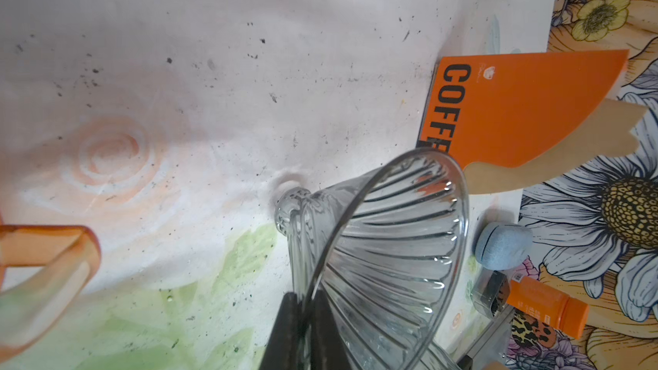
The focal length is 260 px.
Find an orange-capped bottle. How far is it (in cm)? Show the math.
Pixel: (537, 299)
Edges: (539, 320), (555, 288)
Size in pixels = √((555 − 539)² + (320 − 288)²) = 36 px
Physical size ≈ 5.2 cm
Distance from the camera = focal length × physical size / size in pixels = 260 × 5.2 / 36 = 37.6 cm
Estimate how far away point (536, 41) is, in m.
0.378
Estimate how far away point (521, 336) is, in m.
0.570
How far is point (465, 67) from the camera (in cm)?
22.7
